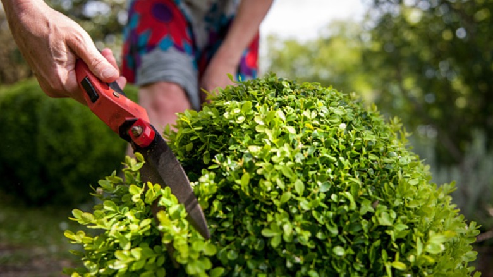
true width of the red shear handle - 39 mm
distance between the red shear handle @ (114, 107) and the pruning shears @ (141, 140) - 58 mm
